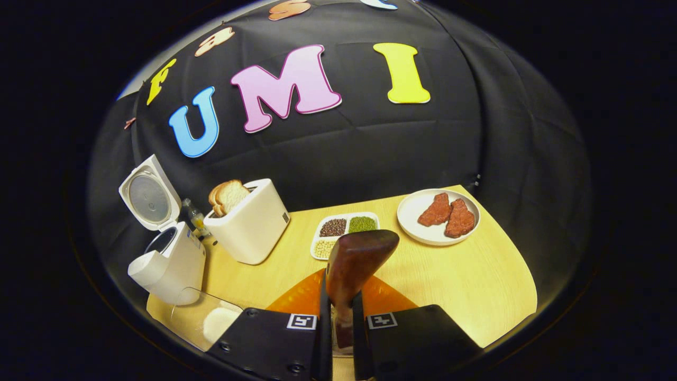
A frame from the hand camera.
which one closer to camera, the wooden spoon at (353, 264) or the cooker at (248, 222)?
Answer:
Should be the wooden spoon.
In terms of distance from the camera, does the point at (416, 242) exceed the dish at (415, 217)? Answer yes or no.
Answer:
No.
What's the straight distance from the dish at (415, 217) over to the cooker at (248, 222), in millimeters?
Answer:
They're about 388 millimeters apart.
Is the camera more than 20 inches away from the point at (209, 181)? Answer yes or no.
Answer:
Yes.
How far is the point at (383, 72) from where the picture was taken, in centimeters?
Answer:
About 40.0 centimeters from the camera.
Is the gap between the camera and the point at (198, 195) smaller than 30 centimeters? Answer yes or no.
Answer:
No.
